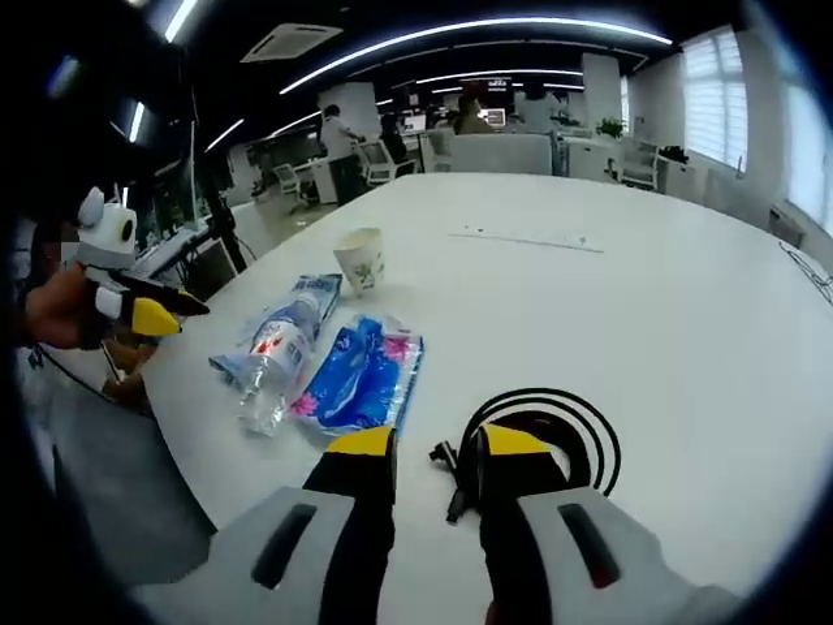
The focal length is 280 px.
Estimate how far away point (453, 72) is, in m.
3.846
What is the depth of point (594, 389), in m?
0.211
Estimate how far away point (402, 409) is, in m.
0.228
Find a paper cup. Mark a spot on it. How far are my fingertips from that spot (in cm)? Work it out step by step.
Where the fingertips would meet: pixel (452, 417), depth ≈ 12.8 cm
Paper cup: pixel (359, 257), depth ≈ 33.9 cm
Forward = object depth − fingertip depth = 33.9 − 12.8 = 21.1 cm
Right of the fingertips ≈ -10.0 cm
Down from the fingertips ≈ -11.6 cm
Total distance = √(forward² + right² + down²) = √(21.1² + (-10.0)² + (-11.6)²) = 26.1 cm
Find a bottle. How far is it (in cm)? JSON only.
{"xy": [281, 345], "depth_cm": 24.4}
